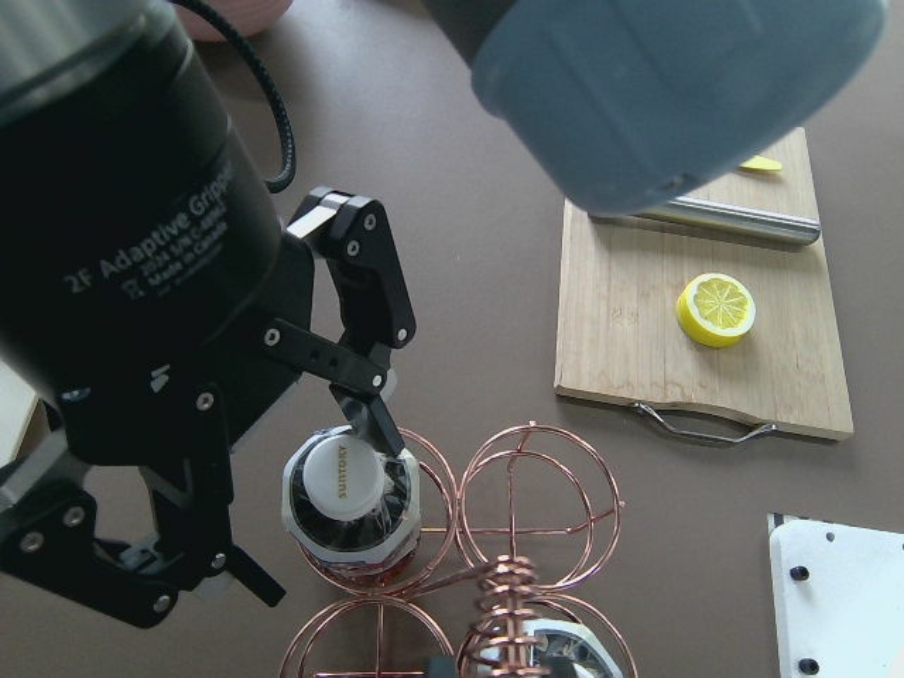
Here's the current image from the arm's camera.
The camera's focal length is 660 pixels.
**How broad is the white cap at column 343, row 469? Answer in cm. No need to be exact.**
4

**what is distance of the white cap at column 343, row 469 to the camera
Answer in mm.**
305

